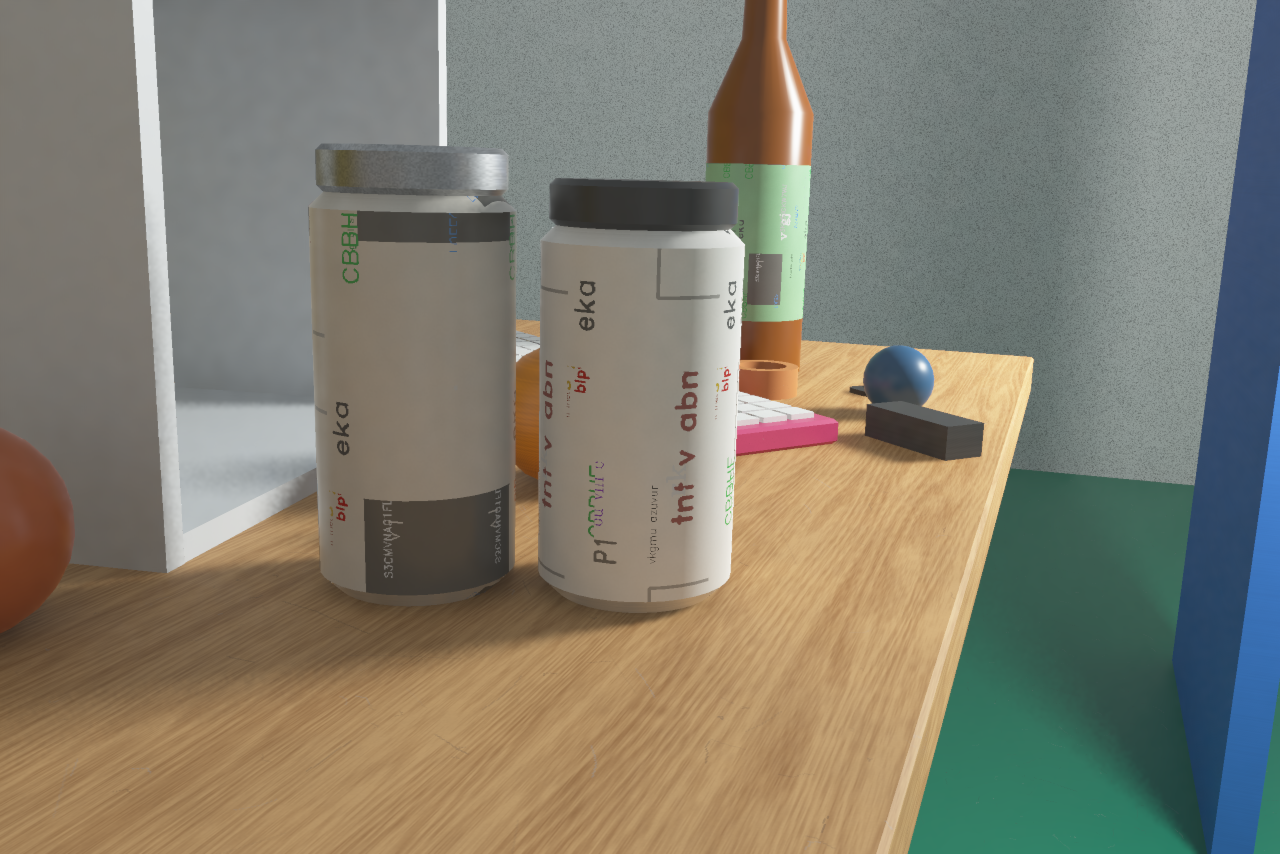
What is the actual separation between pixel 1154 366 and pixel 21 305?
11.583 ft

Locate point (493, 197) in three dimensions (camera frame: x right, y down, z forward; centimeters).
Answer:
(-4.7, -7.4, 38.3)

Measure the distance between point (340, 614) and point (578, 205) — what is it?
15.2 centimetres

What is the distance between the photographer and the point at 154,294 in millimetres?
401

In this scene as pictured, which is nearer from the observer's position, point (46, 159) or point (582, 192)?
point (582, 192)

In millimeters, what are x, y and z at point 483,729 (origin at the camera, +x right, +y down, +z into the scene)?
(-41, 79, 309)

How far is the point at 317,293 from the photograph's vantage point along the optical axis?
0.38m

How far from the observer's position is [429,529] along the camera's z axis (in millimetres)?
383

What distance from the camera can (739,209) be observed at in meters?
0.84

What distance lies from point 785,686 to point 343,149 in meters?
0.21

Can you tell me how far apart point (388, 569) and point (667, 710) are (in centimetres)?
11.3

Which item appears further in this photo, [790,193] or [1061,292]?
[1061,292]

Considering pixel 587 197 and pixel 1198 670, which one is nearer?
pixel 587 197

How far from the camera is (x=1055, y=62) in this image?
3.41m

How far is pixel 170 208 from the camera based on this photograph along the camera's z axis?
681mm

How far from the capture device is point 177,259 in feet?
2.25

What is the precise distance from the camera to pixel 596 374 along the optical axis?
373 mm

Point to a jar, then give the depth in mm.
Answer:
(414, 370), 371 mm
